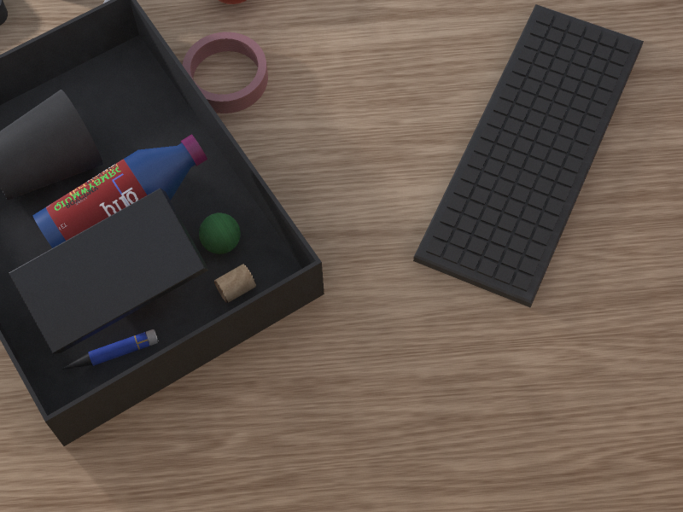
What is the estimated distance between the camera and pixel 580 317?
120.8 cm

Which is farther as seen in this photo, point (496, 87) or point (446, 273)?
point (496, 87)

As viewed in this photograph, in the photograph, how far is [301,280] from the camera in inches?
45.90

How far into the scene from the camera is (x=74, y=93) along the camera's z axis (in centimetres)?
134.0

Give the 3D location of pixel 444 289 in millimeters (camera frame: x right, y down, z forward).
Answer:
(106, 35, 1225)

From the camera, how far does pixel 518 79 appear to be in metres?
1.320

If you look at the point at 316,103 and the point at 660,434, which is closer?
the point at 660,434

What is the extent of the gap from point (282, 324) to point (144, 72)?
1.154 feet

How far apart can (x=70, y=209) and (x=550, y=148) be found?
1.673 ft

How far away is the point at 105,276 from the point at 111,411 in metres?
0.136

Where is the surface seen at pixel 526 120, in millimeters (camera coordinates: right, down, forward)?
(202, -148, 1299)

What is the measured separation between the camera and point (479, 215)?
1244 millimetres

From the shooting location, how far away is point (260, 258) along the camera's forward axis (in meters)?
1.242

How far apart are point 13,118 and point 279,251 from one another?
1.137 feet

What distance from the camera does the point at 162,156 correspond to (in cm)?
118.0

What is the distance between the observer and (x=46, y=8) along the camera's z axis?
4.590 feet

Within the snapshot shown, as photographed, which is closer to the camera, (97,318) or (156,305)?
(97,318)

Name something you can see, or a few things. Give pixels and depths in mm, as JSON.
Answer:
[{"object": "box", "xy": [108, 271], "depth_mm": 1126}, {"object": "bottle", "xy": [119, 189], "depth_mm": 1164}]
